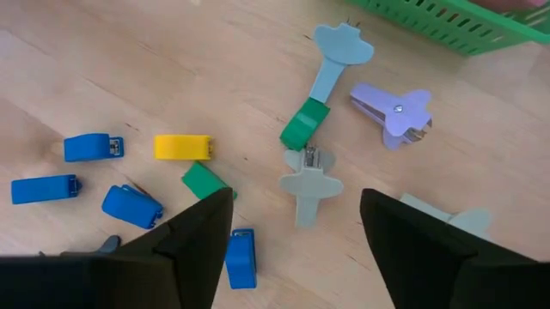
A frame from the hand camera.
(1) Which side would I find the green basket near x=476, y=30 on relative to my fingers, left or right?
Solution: Right
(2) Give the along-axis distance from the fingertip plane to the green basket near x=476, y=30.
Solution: Approx. 80 millimetres
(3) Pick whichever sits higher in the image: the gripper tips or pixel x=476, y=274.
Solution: The gripper tips
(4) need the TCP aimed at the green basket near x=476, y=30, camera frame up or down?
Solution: Up
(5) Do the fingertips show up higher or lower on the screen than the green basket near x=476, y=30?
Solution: Lower
